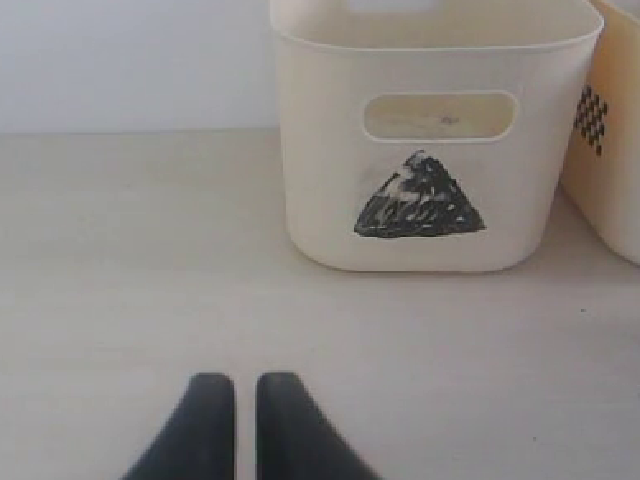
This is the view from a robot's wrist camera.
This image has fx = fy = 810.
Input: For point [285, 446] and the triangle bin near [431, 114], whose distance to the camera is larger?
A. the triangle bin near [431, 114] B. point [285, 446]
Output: A
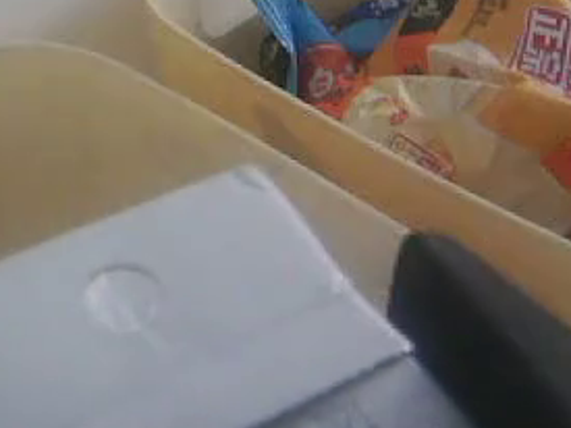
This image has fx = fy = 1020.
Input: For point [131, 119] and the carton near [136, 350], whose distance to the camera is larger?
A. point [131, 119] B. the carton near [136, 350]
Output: A
